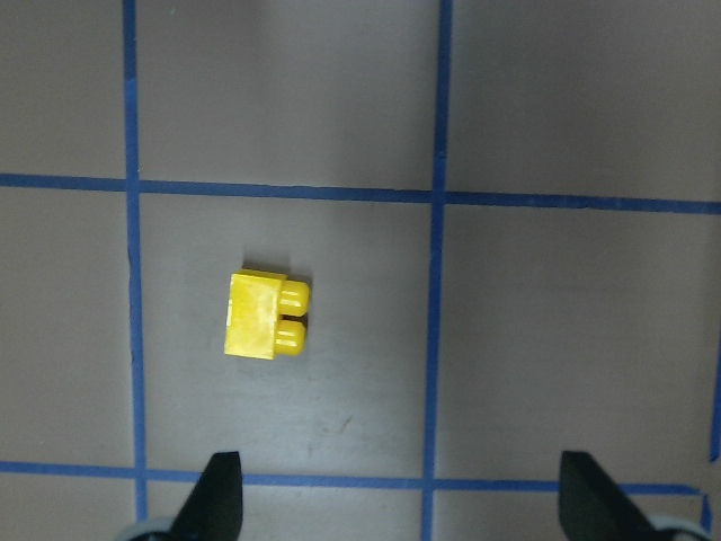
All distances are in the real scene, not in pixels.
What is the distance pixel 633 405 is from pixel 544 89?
0.267 m

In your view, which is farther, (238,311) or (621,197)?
(621,197)

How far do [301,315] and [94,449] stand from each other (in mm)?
212

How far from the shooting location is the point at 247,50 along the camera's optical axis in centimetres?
39.9

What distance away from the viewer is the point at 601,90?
40.4 cm

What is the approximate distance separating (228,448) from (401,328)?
0.575 ft

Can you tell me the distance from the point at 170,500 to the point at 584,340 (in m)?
0.368

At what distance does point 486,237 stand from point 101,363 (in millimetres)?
327

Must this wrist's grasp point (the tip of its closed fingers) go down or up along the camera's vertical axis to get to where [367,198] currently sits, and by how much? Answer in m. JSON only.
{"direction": "up", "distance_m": 0.116}

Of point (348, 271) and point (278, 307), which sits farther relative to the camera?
point (348, 271)

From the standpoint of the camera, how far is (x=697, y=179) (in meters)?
0.413

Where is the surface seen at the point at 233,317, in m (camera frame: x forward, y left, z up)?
(0.389, 0.096, -0.033)

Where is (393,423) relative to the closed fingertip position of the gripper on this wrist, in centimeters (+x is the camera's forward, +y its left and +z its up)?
(27.3, -1.3, -6.7)

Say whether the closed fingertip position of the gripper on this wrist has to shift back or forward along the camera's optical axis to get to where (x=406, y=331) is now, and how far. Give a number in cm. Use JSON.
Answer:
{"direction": "forward", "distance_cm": 26.4}

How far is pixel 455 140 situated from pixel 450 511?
12.09 inches

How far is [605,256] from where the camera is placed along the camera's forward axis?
0.419 meters

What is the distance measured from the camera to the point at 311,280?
419mm

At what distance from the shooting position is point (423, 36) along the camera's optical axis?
399 mm

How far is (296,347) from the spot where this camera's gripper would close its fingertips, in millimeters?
248

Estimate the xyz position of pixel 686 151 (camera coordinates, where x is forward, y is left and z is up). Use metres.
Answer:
(0.410, -0.255, 0.095)

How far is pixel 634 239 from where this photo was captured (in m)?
0.418

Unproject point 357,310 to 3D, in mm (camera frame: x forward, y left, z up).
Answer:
(422, 5, -31)

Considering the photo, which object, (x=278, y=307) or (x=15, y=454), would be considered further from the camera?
(x=15, y=454)

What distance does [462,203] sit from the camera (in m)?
0.413

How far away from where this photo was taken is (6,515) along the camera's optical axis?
1.440ft
